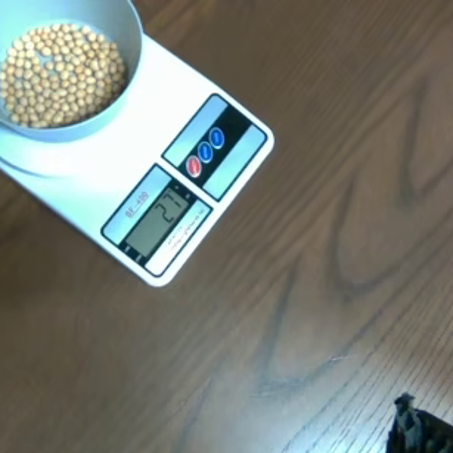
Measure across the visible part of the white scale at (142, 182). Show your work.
True span ≈ 15.2 cm
Edges: (53, 208), (172, 54)
Span in the image = √((172 - 53)² + (208 - 54)²) = 195 px
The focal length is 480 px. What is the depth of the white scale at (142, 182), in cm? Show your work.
Distance = focal length × true span / span in the image = 480 × 15.2 / 195 = 37.4 cm
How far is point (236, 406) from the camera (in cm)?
35.1
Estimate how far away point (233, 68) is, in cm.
39.8
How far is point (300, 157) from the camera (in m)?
0.387
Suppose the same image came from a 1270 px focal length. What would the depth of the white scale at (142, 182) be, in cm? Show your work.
Distance = focal length × true span / span in the image = 1270 × 15.2 / 195 = 99.0 cm
